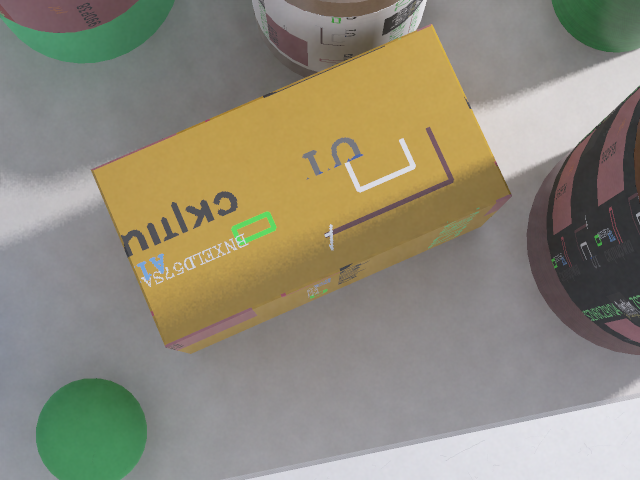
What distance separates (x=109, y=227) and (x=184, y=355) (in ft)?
0.19

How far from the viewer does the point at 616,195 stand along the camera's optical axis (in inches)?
12.31

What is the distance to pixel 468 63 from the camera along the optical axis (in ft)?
1.50

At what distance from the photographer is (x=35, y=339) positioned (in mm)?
444

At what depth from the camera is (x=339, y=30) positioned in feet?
1.27

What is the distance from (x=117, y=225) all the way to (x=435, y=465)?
35.78 inches

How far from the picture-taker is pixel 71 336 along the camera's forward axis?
0.44 meters

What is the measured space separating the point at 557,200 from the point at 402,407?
0.10 m

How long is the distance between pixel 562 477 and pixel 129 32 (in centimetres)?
91.7

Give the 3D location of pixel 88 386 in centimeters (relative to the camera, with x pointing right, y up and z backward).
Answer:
(-8.3, -5.2, -41.1)

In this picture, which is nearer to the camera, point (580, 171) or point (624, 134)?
point (624, 134)

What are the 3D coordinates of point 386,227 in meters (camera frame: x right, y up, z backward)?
(0.022, 0.004, -0.374)

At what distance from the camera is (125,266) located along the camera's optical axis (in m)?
0.45

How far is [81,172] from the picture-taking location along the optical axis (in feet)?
1.48

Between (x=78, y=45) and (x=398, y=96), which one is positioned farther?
(x=78, y=45)

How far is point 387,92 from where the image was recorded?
0.38 meters

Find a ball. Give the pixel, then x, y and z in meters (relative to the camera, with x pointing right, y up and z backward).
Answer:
(91, 431), at (-0.079, -0.066, -0.401)

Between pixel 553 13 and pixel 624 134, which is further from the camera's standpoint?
pixel 553 13
